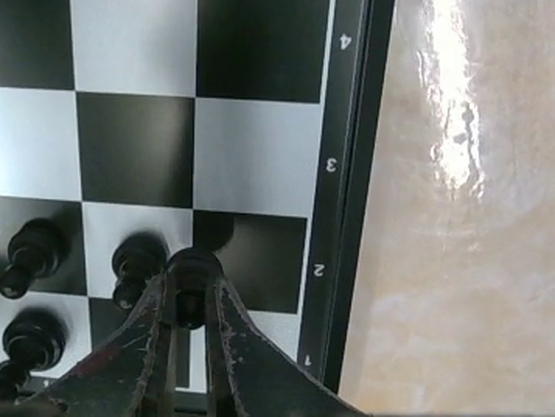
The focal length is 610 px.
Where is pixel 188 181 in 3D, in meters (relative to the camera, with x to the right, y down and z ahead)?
(-0.024, -0.007, 0.164)

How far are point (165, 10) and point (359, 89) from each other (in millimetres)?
52

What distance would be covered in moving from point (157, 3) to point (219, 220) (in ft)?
0.20

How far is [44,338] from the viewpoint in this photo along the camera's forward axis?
178mm

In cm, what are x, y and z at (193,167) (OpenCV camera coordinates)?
(-2.3, -1.1, 16.2)

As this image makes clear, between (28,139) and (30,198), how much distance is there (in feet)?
0.06

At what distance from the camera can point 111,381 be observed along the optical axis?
8.2cm

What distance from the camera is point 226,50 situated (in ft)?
0.49

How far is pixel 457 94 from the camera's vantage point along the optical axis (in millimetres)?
171

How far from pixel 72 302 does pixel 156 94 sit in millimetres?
71

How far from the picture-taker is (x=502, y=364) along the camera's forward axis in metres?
0.21

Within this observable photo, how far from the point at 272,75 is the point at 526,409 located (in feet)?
0.48

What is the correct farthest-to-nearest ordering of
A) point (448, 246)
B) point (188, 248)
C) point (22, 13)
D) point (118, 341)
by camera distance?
point (448, 246), point (188, 248), point (22, 13), point (118, 341)

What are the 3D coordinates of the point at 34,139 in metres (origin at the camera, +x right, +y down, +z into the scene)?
(-0.066, -0.019, 0.159)

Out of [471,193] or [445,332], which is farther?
[445,332]

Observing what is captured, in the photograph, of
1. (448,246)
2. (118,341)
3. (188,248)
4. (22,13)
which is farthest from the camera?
(448,246)

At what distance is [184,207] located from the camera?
16.7 centimetres

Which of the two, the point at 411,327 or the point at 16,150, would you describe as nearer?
the point at 16,150

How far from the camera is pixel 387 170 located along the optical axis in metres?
0.18

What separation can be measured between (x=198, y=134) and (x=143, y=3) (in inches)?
1.39

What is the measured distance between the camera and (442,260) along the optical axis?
19.2cm

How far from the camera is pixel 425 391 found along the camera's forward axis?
21.3cm

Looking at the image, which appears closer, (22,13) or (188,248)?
(22,13)
